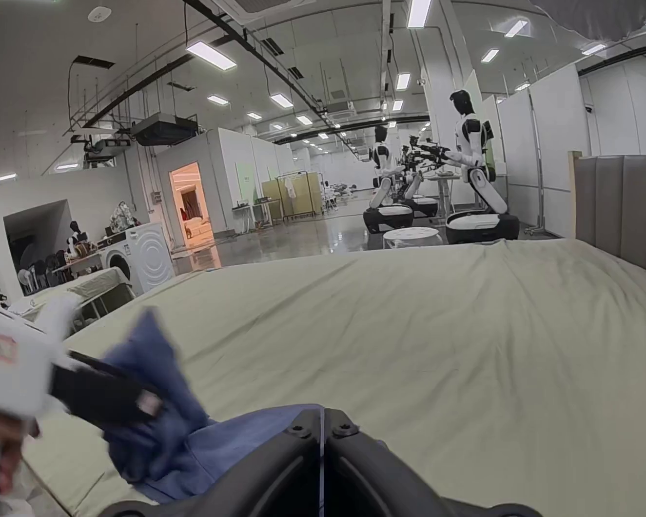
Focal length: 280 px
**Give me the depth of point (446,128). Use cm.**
505.0 cm from the camera.

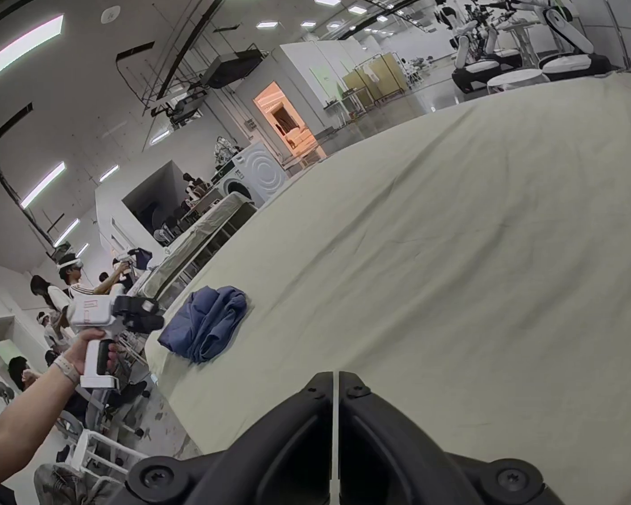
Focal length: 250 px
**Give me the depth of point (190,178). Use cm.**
570.1 cm from the camera.

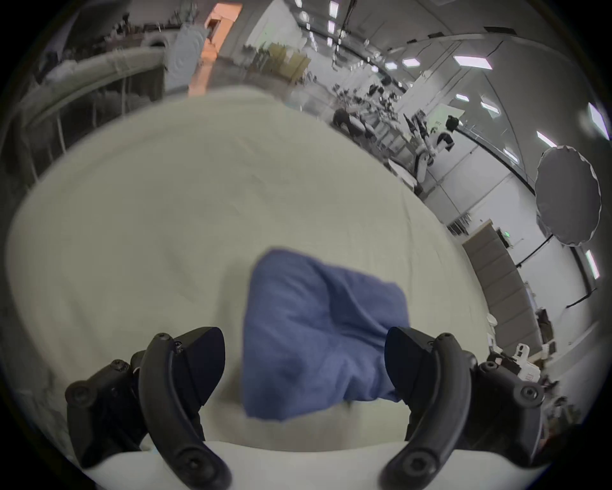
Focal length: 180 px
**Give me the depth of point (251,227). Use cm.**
23.7 cm from the camera.

